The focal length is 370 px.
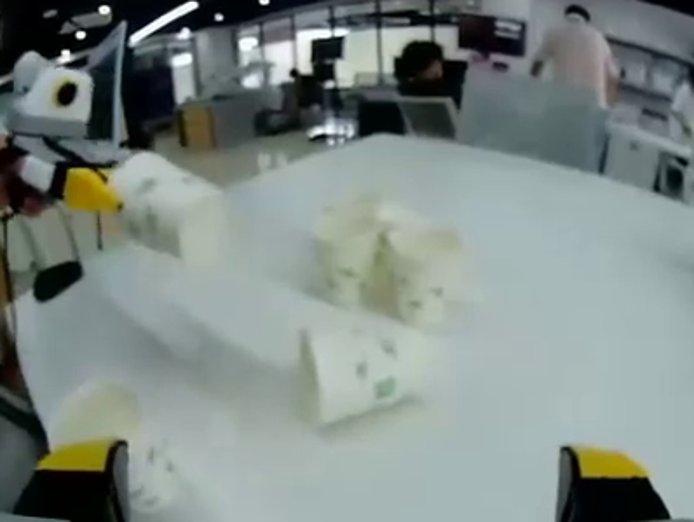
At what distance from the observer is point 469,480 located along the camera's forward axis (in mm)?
211

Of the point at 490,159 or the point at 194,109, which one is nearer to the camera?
the point at 490,159

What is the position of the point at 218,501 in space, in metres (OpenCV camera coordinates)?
(-0.087, 0.162, 0.201)

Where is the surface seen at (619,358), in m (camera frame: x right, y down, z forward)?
(0.280, 0.094, 0.293)

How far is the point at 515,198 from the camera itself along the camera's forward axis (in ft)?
2.258

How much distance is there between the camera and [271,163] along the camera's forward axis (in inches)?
153.22

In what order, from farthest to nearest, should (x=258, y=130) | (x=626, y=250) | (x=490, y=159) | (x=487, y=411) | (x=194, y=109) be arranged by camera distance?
(x=258, y=130) → (x=194, y=109) → (x=490, y=159) → (x=626, y=250) → (x=487, y=411)

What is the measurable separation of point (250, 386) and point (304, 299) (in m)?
0.134

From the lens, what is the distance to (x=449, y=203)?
25.89 inches

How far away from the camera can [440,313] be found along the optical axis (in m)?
0.360

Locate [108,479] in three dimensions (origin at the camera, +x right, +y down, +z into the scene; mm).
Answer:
(-60, 54, 67)

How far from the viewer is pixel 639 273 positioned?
0.429 meters

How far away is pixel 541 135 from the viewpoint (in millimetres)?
965

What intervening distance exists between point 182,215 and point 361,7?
5.951 metres

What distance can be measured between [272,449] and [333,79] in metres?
4.935

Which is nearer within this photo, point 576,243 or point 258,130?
point 576,243

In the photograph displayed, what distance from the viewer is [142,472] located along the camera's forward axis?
171mm

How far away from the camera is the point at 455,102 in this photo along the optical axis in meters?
1.892

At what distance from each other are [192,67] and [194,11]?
3.373 ft

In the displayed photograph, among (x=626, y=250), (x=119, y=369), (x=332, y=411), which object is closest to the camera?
(x=332, y=411)

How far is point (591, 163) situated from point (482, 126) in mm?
364

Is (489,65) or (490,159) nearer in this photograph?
(490,159)

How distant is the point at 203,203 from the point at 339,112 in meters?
5.191
